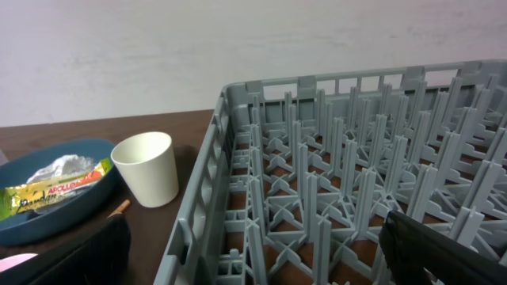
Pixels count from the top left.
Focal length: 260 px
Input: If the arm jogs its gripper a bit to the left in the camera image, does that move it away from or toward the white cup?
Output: toward
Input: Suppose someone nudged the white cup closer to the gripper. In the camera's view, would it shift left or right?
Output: right
